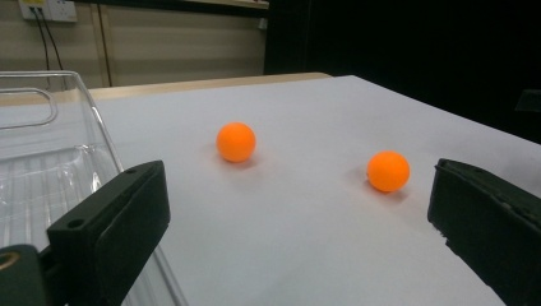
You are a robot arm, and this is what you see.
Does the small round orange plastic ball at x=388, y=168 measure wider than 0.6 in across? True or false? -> True
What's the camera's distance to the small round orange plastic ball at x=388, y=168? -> 25.7 cm
